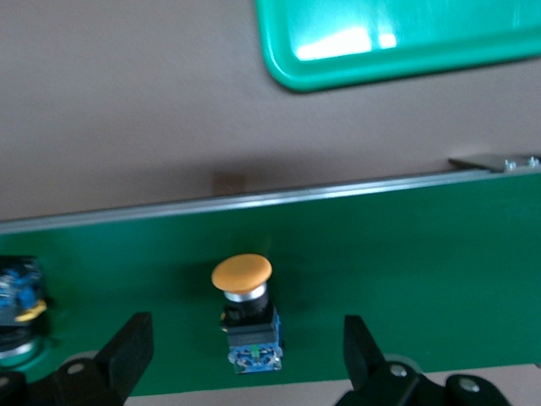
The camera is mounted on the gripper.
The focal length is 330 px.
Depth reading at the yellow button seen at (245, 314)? 8.2 in
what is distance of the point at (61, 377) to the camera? 4.0 in
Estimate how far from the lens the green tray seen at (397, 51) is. 9.9 in
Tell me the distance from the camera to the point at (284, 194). 8.8 in
